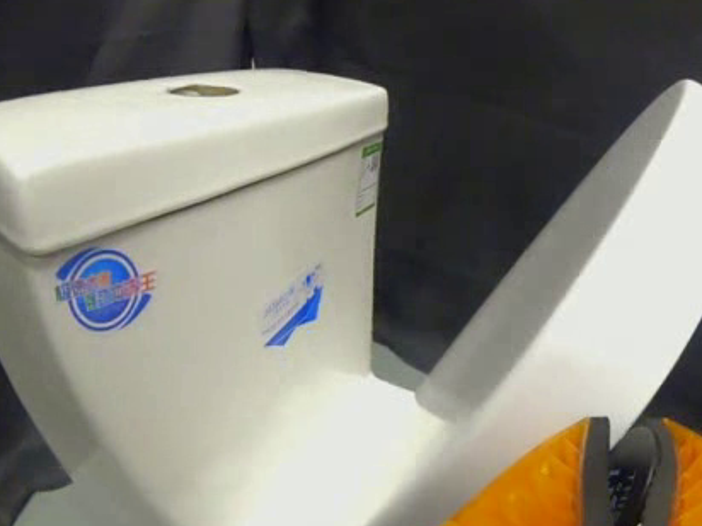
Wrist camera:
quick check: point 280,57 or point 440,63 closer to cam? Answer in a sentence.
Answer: I'd say point 440,63.
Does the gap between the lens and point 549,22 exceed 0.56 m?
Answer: Yes.
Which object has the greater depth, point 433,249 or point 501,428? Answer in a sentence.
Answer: Point 433,249 is the more distant one.
